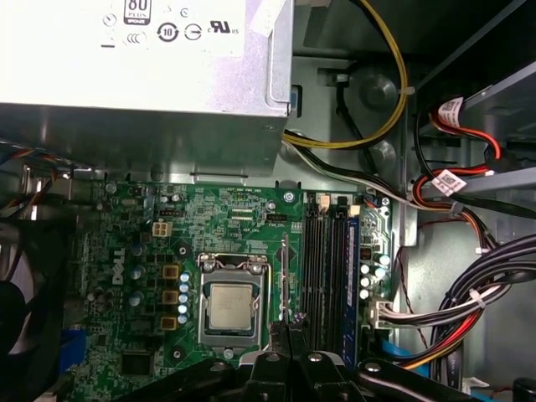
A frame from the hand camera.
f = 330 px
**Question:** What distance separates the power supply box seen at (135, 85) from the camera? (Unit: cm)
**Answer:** About 10.6 cm from the camera.

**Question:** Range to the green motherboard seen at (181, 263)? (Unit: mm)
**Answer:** 243 mm or so.

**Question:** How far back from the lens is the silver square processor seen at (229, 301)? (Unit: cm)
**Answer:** I'd say 23.7 cm.

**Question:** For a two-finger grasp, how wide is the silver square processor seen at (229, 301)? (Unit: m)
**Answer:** Approximately 0.030 m.

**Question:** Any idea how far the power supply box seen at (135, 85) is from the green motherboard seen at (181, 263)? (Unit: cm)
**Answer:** ~16.0 cm

